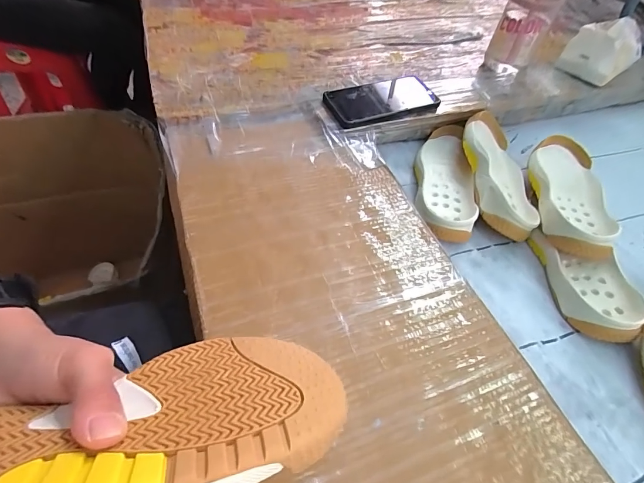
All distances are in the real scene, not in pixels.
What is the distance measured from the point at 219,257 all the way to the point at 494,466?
0.963 feet

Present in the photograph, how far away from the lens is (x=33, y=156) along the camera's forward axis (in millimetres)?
853

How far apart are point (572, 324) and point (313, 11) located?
0.748 metres

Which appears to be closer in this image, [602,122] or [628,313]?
[628,313]

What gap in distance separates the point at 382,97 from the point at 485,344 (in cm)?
38.0

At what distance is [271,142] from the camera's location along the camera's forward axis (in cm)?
47.8

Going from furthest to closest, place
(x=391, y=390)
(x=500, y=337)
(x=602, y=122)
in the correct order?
(x=602, y=122), (x=500, y=337), (x=391, y=390)

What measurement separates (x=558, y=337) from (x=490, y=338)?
10.8 cm

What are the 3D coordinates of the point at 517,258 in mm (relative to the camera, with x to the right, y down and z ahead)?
(245, 21, 446)

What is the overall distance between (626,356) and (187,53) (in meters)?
0.732

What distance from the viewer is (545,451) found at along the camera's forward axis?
0.897ft

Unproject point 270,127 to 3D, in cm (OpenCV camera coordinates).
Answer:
(-7.2, -16.0, 50.0)

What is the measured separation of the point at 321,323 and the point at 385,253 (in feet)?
0.354

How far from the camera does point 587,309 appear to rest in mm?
377

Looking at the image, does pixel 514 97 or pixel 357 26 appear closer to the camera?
pixel 514 97

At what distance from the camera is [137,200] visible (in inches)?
38.29

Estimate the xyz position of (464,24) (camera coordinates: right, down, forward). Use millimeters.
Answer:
(322, -491, 804)

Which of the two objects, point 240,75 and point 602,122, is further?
point 602,122

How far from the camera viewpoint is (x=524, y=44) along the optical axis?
0.626 meters

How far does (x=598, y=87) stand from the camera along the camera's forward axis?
0.638m

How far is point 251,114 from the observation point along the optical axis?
1.680 feet

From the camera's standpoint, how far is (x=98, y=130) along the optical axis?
832 mm

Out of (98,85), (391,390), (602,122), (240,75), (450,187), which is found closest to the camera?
(391,390)
